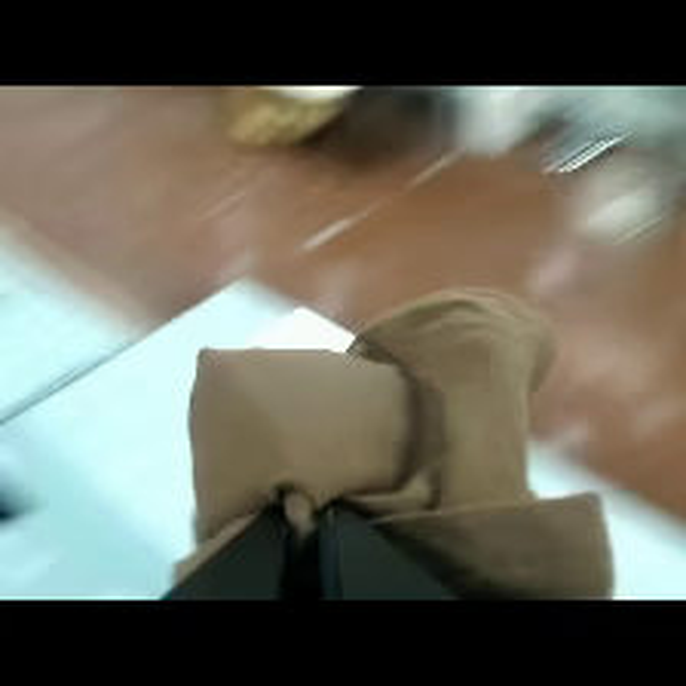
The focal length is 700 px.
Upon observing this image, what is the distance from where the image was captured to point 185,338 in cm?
97.7

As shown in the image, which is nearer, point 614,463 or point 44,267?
point 614,463

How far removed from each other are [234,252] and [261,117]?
1.281ft

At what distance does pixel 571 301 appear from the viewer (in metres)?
0.951

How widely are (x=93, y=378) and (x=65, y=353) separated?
6.4cm

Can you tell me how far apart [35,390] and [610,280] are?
2.609ft

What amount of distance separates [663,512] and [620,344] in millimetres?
257

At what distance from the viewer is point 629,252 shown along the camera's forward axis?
1.008m

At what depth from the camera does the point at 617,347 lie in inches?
34.78

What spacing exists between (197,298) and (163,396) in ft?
0.635

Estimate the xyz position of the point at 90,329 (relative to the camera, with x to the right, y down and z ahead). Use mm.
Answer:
(-296, -74, 1001)

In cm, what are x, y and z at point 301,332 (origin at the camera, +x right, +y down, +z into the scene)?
(0.5, -6.7, 95.8)

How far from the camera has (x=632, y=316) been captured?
918mm

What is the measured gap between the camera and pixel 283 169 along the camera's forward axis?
4.133ft

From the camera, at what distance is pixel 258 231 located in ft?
3.735

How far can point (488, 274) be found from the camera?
101.1cm

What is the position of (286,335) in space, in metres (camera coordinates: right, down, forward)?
(-0.016, -0.063, 0.957)

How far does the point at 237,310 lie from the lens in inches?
39.67

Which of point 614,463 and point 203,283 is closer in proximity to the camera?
point 614,463

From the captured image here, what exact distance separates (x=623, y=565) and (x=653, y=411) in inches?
8.64
